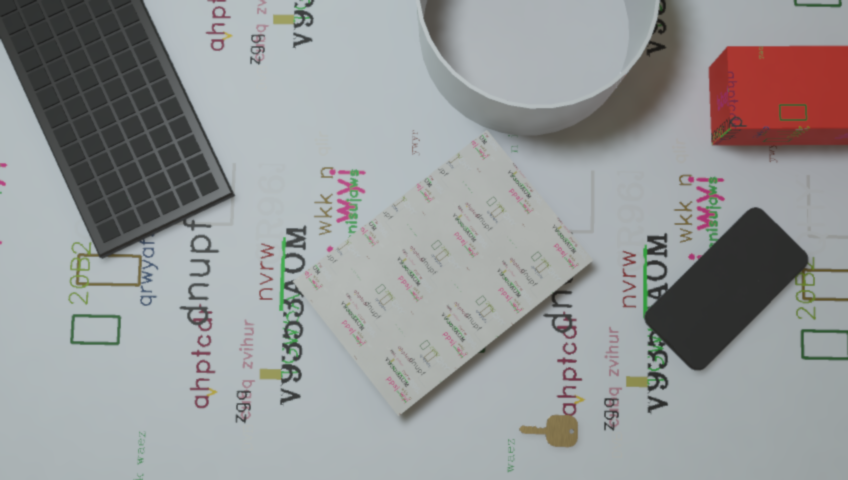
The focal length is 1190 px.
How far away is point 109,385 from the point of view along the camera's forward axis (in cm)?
104.7

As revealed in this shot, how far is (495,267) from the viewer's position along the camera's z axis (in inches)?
40.88

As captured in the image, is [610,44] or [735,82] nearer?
[735,82]

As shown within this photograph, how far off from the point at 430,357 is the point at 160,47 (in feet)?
1.209

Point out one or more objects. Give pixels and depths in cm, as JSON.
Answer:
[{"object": "key", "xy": [556, 430], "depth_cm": 104.0}, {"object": "keyboard", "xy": [113, 116], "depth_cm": 106.1}]

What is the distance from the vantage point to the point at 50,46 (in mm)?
1069

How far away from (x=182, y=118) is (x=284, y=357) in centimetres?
23.1

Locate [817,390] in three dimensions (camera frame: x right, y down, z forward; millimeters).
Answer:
(346, 132, 1048)

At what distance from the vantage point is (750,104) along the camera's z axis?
1.011 m

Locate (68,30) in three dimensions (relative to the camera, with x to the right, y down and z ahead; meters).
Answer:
(-0.319, -0.188, 1.073)

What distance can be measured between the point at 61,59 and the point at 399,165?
317mm

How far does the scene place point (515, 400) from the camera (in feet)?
3.433

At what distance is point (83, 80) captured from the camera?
1.065 meters

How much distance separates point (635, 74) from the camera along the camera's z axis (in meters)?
1.085

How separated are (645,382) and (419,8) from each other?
1.243 feet

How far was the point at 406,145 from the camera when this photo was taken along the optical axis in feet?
3.528
